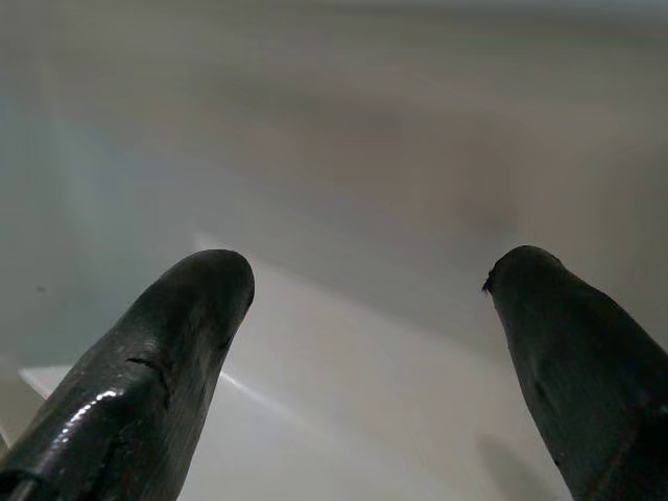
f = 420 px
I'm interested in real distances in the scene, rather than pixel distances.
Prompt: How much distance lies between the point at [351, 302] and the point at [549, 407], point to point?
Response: Roughly 8.9 centimeters.

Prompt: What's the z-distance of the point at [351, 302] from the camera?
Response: About 15.8 centimeters from the camera.

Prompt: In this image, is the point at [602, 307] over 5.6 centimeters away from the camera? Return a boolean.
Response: True

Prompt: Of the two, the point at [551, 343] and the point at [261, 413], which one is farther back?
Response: It's the point at [261, 413].

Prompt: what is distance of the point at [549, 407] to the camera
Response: I'd say 7.4 centimeters.

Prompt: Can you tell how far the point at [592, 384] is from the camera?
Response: It's 6.4 centimeters away.

